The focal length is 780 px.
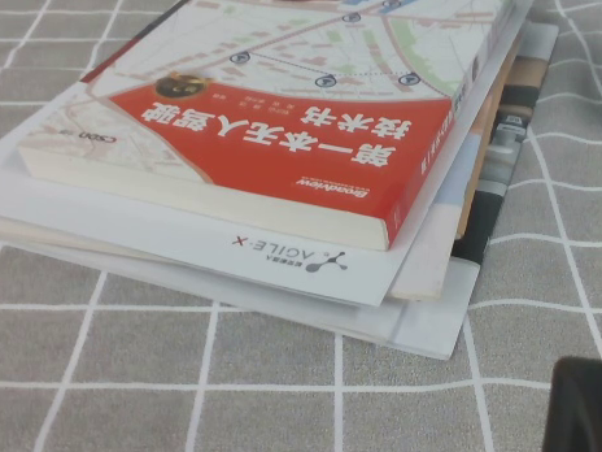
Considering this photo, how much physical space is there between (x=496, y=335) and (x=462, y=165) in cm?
9.0

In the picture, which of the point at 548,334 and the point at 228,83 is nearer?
the point at 548,334

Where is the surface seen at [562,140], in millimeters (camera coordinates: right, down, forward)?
(128, -41, 386)

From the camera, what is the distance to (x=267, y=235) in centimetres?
31.8

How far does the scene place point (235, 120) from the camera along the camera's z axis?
1.170 ft

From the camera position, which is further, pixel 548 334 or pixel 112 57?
pixel 112 57

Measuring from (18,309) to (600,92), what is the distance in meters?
0.307

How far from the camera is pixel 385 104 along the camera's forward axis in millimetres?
359

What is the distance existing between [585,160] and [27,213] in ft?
0.834

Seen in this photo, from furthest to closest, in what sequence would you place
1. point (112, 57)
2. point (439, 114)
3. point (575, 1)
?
point (575, 1) → point (112, 57) → point (439, 114)

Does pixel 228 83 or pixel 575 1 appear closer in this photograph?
pixel 228 83

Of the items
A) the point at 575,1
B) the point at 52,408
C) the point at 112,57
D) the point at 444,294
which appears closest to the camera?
the point at 52,408

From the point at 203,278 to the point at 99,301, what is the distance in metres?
0.042

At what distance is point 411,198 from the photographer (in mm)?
322

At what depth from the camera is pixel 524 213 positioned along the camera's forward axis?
344 mm

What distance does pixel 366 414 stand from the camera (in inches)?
10.46

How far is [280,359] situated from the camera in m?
0.286

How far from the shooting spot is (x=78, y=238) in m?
0.327

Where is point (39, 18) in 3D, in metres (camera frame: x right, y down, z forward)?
(-0.170, -0.135, 0.523)

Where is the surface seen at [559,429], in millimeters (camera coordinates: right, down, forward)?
(36, 28, 109)

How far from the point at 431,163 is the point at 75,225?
0.502 ft

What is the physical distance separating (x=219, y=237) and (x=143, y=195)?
4.1cm

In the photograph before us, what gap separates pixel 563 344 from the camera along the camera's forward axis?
286 mm
